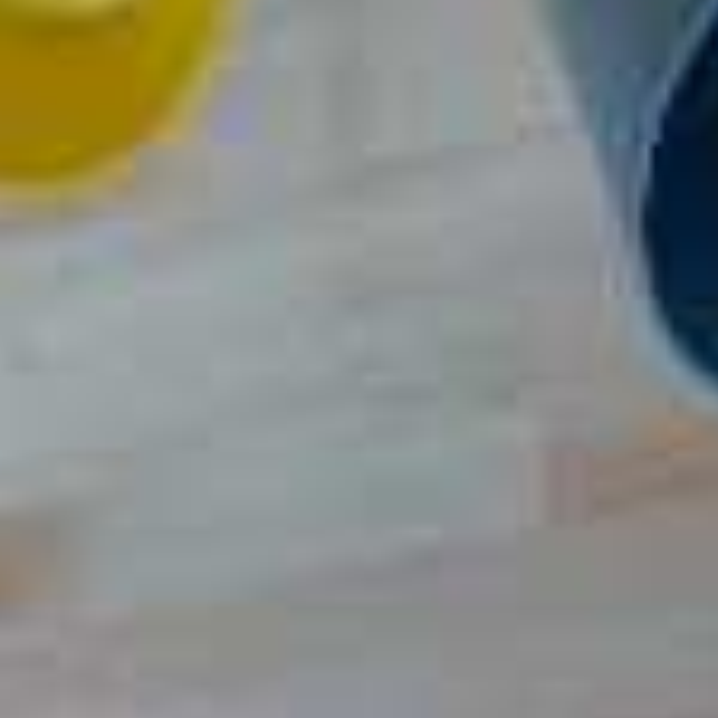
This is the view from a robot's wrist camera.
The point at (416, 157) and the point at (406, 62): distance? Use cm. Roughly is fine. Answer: about 2cm
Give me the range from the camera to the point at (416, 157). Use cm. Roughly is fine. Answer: about 32cm
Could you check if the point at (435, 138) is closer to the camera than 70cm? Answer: yes
